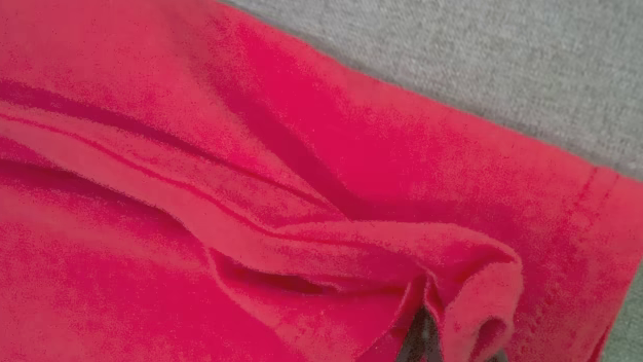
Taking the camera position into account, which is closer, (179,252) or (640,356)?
(640,356)

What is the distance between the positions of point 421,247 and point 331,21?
0.232 ft

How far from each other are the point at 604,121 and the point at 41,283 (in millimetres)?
162

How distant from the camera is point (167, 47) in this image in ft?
0.49

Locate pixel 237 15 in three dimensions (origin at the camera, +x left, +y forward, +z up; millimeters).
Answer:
(21, 149, 44)

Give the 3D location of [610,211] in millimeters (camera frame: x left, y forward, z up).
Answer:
(-66, 106, -6)

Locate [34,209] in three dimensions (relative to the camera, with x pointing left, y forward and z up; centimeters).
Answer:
(7.9, 16.3, -0.9)

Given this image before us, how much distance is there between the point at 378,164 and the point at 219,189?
0.131 feet

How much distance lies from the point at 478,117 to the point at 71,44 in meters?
0.11

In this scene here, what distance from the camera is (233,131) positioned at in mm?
139

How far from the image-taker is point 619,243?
0.10 metres

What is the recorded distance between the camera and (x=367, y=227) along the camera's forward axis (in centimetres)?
11.7

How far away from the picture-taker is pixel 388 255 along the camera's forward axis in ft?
0.37

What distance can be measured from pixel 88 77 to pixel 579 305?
0.14m

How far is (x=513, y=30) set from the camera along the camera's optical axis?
0.13m

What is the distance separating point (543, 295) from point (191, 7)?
0.396 ft

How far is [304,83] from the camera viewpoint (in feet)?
0.46

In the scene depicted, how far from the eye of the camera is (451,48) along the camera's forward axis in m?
0.13

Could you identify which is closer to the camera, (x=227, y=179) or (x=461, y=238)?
(x=461, y=238)

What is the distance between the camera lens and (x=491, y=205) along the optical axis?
0.12 m

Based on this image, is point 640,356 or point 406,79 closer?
point 640,356
